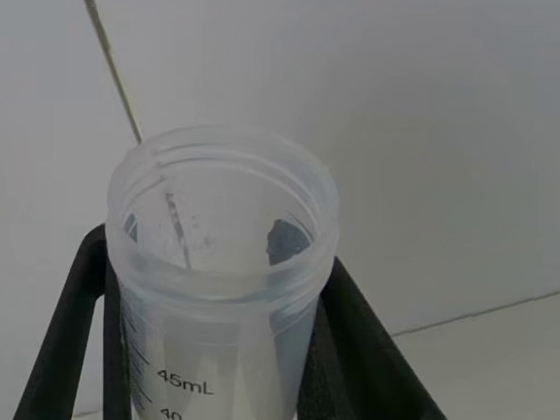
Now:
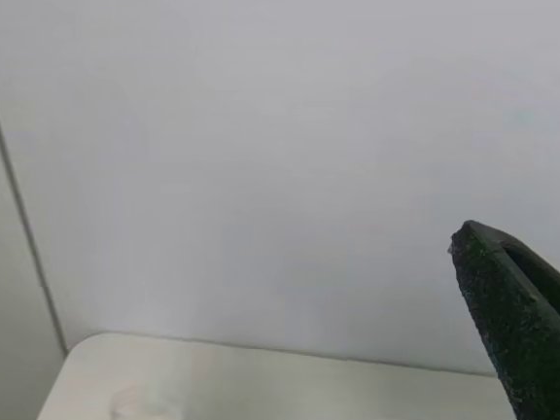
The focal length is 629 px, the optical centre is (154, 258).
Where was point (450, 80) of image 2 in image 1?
out of view
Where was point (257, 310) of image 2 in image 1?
out of view
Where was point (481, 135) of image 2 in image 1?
out of view
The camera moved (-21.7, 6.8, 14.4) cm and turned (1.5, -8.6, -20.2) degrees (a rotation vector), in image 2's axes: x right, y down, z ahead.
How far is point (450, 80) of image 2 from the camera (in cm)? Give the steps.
Match in image 1: out of view, so can't triangulate
Depth by eye ≈ 28.1 cm
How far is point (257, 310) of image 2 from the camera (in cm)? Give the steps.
Match in image 1: out of view, so can't triangulate
Depth by eye ≈ 41.4 cm
